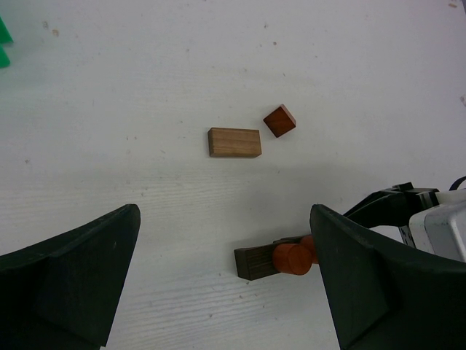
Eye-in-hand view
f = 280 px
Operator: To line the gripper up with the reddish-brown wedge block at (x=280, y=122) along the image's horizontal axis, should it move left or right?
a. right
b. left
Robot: a
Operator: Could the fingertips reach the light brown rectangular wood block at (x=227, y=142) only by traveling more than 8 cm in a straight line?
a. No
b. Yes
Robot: b
